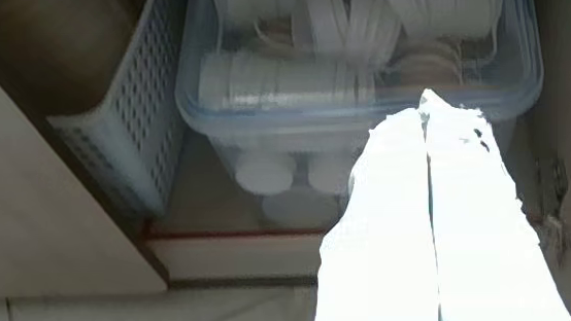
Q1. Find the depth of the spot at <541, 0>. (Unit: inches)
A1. 23.4 in.

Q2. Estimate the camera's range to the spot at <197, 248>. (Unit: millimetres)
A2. 729 mm.

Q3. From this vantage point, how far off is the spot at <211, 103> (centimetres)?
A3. 56.7 cm.

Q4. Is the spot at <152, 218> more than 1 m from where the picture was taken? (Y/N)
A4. N.

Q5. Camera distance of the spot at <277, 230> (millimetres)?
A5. 718 mm.

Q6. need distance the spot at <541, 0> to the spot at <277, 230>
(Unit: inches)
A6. 14.0 in.

